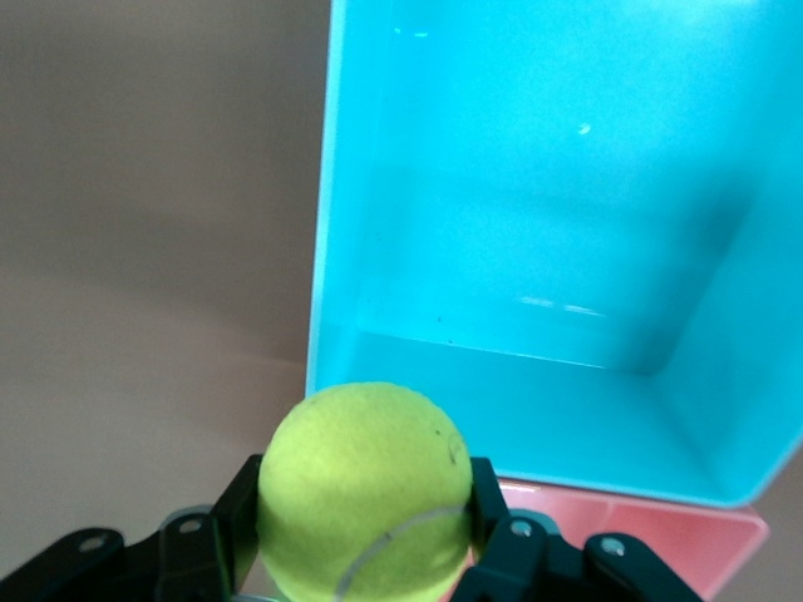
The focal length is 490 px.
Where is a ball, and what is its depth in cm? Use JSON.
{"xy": [364, 519], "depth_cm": 12.0}
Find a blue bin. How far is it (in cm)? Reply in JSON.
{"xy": [558, 251], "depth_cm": 30.9}
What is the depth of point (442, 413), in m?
0.149
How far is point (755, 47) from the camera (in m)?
0.248
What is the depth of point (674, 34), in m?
0.246
